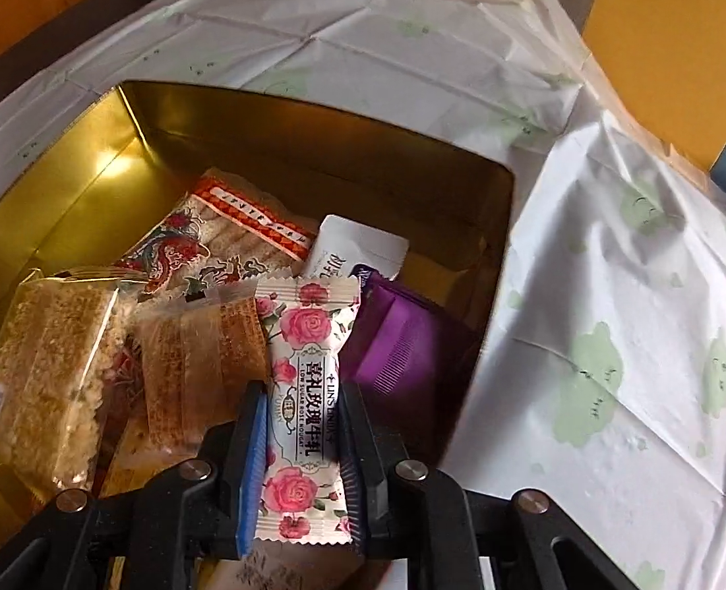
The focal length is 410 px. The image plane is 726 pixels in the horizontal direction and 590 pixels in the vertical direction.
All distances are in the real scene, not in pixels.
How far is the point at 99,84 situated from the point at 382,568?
0.46 m

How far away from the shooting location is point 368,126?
0.661 ft

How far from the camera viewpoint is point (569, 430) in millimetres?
179

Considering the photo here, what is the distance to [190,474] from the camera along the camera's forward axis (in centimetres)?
7.2

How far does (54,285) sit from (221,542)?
0.533 ft

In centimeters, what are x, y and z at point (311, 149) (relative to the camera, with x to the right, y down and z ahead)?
(-2.9, -8.7, 23.1)

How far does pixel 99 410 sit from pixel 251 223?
0.12m

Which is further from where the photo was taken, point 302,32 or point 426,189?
point 302,32

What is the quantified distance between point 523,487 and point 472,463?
3.0 cm

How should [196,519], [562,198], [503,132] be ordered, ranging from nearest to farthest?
[196,519] → [562,198] → [503,132]

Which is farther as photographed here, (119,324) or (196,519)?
(119,324)

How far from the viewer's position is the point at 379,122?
198mm

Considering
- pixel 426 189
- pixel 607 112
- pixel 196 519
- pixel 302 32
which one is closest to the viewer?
pixel 196 519

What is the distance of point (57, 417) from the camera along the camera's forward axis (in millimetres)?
124

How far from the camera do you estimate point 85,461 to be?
12.7 centimetres

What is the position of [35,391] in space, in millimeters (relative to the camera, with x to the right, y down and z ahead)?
(-139, 44, 129)

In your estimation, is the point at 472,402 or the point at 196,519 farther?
the point at 472,402

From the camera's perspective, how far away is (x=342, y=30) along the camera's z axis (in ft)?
1.11

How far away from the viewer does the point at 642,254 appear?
0.754 feet

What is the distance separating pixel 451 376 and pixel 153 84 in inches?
10.07

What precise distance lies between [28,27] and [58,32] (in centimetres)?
18.4

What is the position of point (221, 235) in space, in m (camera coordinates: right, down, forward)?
(-0.074, -0.031, 0.202)

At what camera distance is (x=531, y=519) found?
0.07 metres
